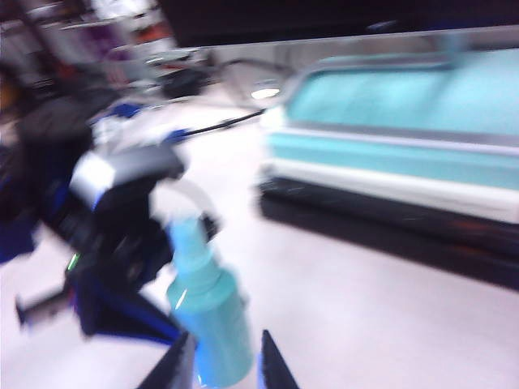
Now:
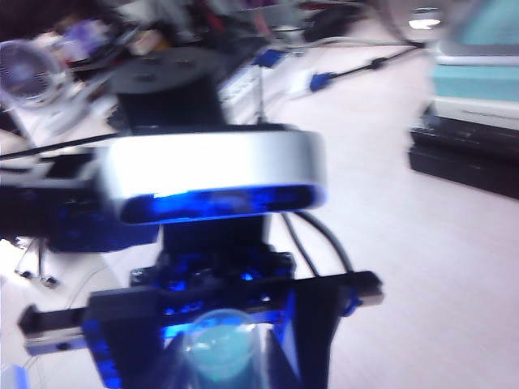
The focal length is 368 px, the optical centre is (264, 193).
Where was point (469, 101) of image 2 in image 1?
[300, 162]
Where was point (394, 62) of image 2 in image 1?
[244, 124]
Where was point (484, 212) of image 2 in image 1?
[318, 251]
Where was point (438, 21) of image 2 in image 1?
[277, 90]
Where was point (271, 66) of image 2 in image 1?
[131, 118]
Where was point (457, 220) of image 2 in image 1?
[299, 259]
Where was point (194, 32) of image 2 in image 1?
[43, 76]
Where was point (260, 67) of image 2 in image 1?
[120, 118]
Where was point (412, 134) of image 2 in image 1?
[260, 188]
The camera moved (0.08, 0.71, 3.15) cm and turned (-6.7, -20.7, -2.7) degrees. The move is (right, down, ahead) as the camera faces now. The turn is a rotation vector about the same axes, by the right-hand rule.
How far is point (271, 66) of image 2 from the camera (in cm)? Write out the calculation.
In image 1: (131, 118)
Lens distortion: small
Corrected for the turn = (131, 118) rotated by (6.7, 20.7, 2.7) degrees = (272, 74)
Shift in y = 74 - 66 = 8 px, too small to triangulate
Estimated depth ≈ 71.3 cm
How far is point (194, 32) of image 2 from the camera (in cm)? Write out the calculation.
In image 1: (43, 76)
Lens distortion: small
Corrected for the turn = (43, 76) rotated by (6.7, 20.7, 2.7) degrees = (198, 39)
Shift in y = 39 - 32 = 7 px, too small to triangulate
Estimated depth ≈ 98.5 cm
